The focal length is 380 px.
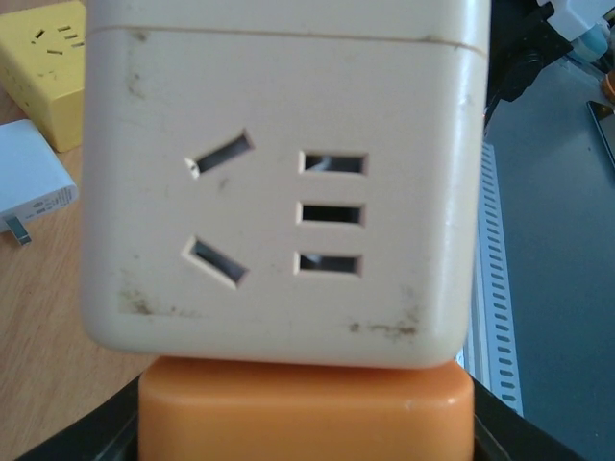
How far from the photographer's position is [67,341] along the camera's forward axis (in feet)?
0.73

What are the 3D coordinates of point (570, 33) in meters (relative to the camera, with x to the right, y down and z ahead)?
(0.235, -0.172, 0.330)

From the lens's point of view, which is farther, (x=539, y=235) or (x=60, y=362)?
(x=539, y=235)

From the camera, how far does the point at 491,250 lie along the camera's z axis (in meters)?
0.42

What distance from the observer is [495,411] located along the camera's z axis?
0.209 ft

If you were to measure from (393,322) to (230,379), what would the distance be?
0.083ft

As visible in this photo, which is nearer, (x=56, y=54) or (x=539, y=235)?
(x=56, y=54)

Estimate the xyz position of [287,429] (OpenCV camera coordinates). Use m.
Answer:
(-0.002, 0.027, 0.051)

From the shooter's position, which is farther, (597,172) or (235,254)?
(597,172)

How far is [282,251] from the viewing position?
4.8cm

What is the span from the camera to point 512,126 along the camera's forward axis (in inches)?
21.06

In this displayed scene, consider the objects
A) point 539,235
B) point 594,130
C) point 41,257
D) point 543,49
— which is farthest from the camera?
point 594,130

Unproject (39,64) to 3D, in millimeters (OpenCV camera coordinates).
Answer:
(-150, -92, 211)

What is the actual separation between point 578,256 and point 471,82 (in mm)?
560

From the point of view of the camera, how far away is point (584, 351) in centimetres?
42.7

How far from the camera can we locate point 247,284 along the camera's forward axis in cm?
4.8

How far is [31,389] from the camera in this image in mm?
206

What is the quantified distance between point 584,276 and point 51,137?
0.59 meters

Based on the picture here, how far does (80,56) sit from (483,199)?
41.7cm

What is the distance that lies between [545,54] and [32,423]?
1.598 ft

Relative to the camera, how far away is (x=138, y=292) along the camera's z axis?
0.05 meters

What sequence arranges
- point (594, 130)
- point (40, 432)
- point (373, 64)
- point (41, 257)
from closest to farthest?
point (373, 64) → point (40, 432) → point (41, 257) → point (594, 130)

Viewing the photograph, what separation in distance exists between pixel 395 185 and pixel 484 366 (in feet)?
1.22
